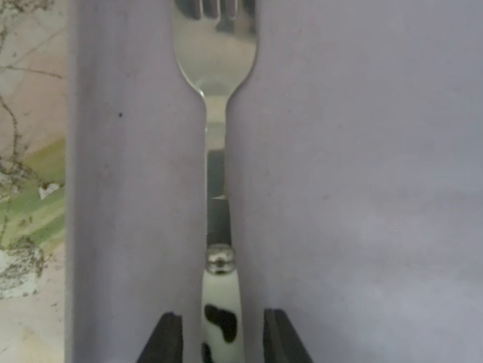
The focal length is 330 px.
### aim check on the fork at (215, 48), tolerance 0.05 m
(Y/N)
N

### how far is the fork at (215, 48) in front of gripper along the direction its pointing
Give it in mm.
roughly 29 mm

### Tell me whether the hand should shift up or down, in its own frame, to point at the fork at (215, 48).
up

